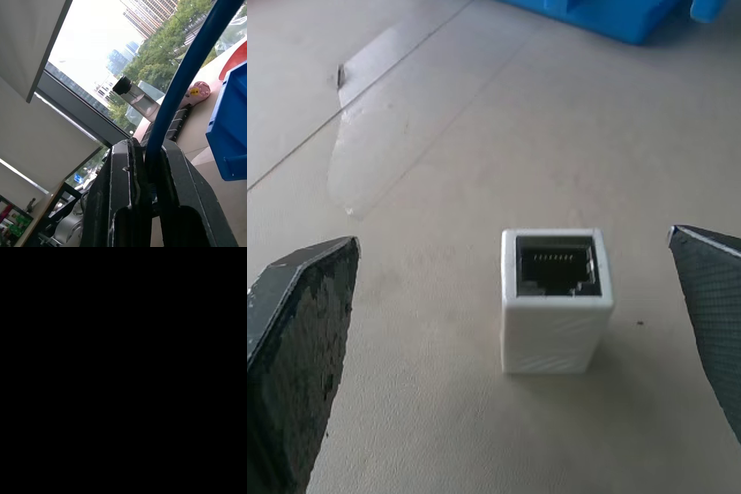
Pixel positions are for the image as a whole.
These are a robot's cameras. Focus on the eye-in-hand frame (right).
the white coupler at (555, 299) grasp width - 2.0 centimetres
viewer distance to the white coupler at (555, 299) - 8.3 centimetres
